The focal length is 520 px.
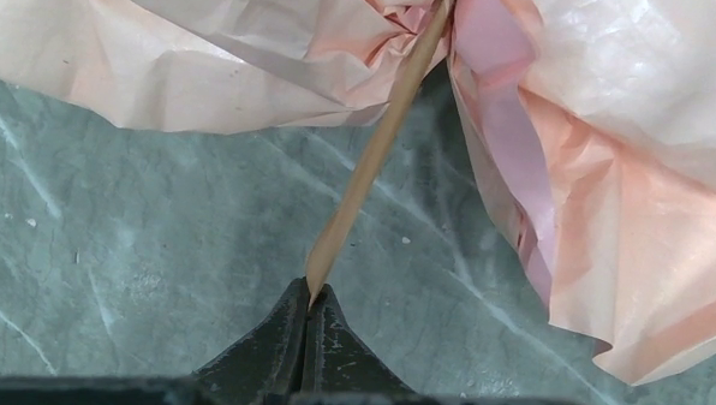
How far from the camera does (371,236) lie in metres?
0.18

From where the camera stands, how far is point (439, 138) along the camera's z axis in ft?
0.60

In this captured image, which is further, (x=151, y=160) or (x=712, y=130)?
(x=151, y=160)

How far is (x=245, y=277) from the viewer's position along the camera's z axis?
0.19 m

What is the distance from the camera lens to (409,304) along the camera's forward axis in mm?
186

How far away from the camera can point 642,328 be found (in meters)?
0.14

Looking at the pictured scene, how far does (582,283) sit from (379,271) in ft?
0.23

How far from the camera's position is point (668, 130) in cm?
12.4

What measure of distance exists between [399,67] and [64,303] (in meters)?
0.15

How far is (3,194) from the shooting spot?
184 millimetres

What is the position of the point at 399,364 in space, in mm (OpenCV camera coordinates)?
(15, 59, 187)

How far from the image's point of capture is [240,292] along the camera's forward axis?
18.6 centimetres

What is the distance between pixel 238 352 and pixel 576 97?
94mm

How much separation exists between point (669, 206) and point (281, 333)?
4.13 inches

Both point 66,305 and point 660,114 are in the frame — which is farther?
point 66,305

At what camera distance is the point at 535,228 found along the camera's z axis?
13.0 centimetres

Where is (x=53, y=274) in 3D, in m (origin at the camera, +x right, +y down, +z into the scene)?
(-0.113, 0.027, 0.185)

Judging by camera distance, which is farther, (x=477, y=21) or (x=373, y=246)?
(x=373, y=246)

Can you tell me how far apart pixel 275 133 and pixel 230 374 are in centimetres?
11.5

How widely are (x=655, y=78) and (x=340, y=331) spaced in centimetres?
9.0

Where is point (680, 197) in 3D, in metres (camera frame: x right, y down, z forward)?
(0.083, -0.001, 0.136)
